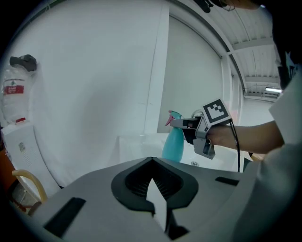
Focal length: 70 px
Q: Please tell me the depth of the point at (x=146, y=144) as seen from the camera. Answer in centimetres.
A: Looks like 41.3 cm.
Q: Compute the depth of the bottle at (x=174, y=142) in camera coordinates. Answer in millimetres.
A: The camera is 253 mm from the bottle at (x=174, y=142).
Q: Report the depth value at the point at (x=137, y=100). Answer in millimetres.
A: I'd estimate 416 mm.
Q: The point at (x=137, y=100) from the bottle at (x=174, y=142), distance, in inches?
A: About 12.3 in, straight-line.
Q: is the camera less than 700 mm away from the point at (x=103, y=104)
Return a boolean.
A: true
